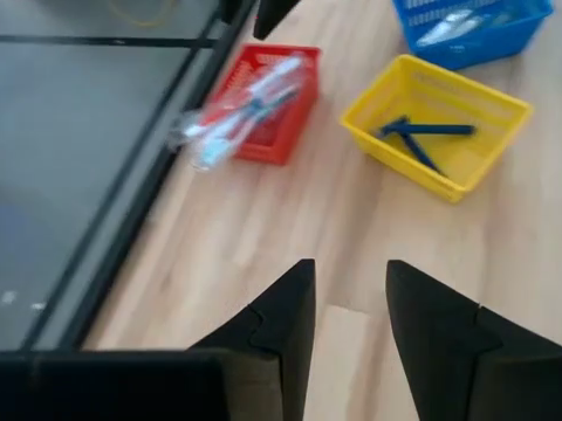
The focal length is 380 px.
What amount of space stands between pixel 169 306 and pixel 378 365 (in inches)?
8.96

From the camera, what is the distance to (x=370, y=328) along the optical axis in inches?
13.44

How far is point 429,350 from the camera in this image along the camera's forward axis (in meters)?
0.073

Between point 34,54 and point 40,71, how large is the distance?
209 mm

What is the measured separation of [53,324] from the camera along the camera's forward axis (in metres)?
1.522

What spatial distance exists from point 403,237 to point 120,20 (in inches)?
102.80

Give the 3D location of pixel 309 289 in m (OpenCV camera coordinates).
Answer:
(0.007, 0.018, 0.088)

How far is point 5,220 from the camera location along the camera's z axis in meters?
1.877

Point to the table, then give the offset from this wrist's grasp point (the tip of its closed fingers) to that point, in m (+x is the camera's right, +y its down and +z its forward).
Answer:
(350, 310), offset (0.046, 0.075, 0.247)

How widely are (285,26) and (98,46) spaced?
2.186m

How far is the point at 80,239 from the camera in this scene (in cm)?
168.4

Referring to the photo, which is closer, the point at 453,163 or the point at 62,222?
the point at 453,163

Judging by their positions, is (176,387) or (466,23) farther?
(466,23)

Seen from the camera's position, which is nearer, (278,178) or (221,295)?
(221,295)

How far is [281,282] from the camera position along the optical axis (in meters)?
0.090

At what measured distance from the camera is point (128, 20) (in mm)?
2392

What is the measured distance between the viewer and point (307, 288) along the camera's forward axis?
0.087 metres

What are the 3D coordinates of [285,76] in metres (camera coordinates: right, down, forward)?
(0.006, -0.162, 0.459)
